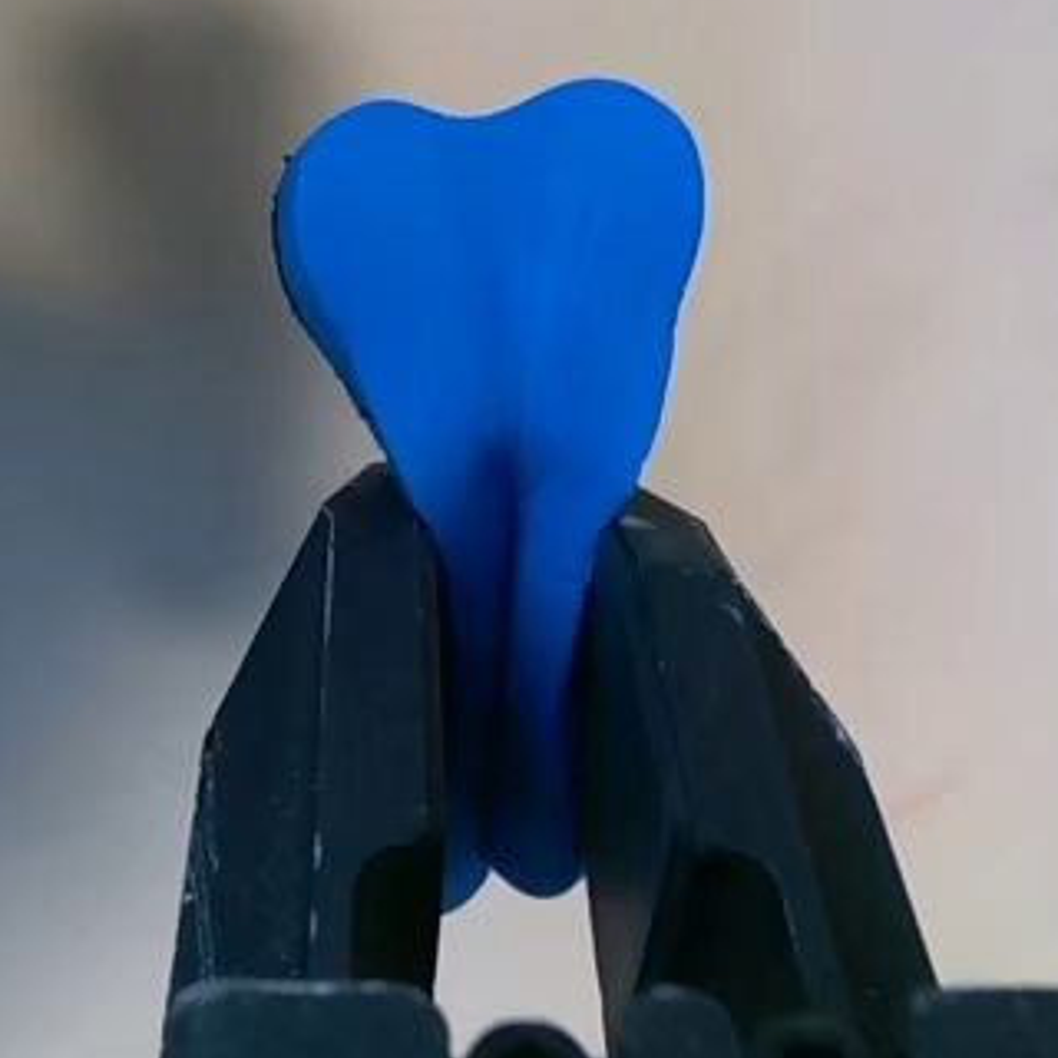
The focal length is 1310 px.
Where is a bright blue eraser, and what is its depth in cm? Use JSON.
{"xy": [504, 309], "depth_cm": 10.1}
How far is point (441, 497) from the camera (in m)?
0.105
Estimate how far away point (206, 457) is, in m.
0.138
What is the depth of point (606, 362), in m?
0.103
